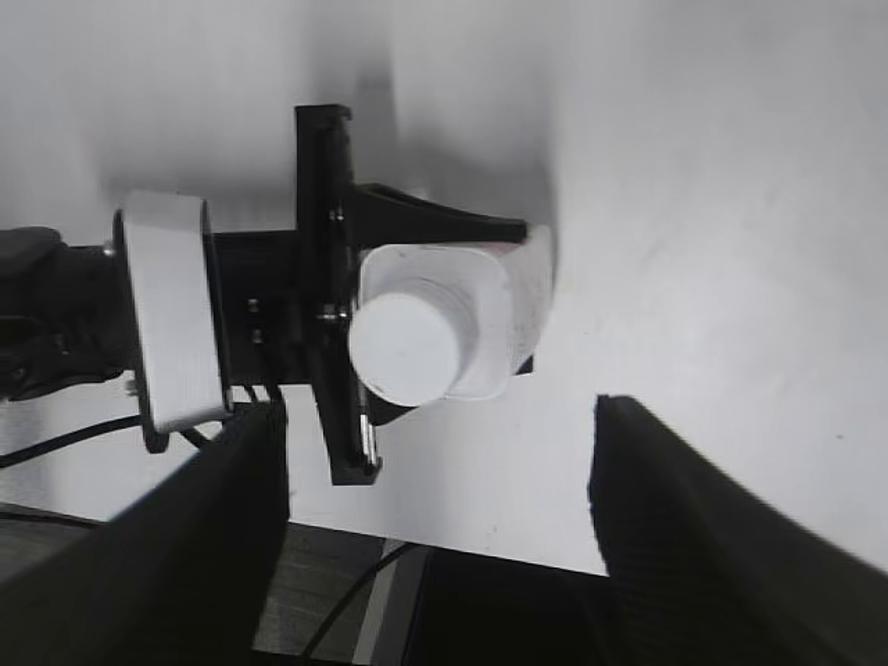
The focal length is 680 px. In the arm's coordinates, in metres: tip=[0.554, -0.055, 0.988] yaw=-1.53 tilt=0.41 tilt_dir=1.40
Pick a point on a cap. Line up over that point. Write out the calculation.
Cap: pixel (405, 344)
Spot straight below the gripper: (614, 219)
Error right in the image ≈ -0.043 m
Error up in the image ≈ -0.017 m
Image right, in the arm's axes = (cos(yaw), sin(yaw)) = (cos(-1.53), sin(-1.53)) = (0.041, -0.999)
Image up, in the arm's axes = (-sin(yaw), cos(yaw)) = (0.999, 0.041)
Move = error right × image right + error up × image up = -0.043 × (0.041, -0.999) + (-0.017) × (0.999, 0.041) = (-0.019, 0.042) m
Target = tip + move = (0.554, -0.055) + (-0.019, 0.042) = (0.535, -0.013) m
Length of the move = √((-0.019)² + 0.042²) = 0.046 m
Lined up to begin with (within 0.02 m)? 0.046 ≥ 0.02, so no
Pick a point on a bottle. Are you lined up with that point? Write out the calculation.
Bottle: pixel (501, 297)
Spot straight below the gripper: (614, 219)
Error right in the image ≈ -0.022 m
Error up in the image ≈ -0.009 m
Image right, in the arm's axes = (cos(yaw), sin(yaw)) = (cos(-1.53), sin(-1.53)) = (0.041, -0.999)
Image up, in the arm's axes = (-sin(yaw), cos(yaw)) = (0.999, 0.041)
Move = error right × image right + error up × image up = -0.022 × (0.041, -0.999) + (-0.009) × (0.999, 0.041) = (-0.010, 0.022) m
Target = tip + move = (0.554, -0.055) + (-0.010, 0.022) = (0.544, -0.033) m
Length of the move = √((-0.010)² + 0.022²) = 0.024 m
Lined up (within 0.02 m)? 0.024 ≥ 0.02, so no
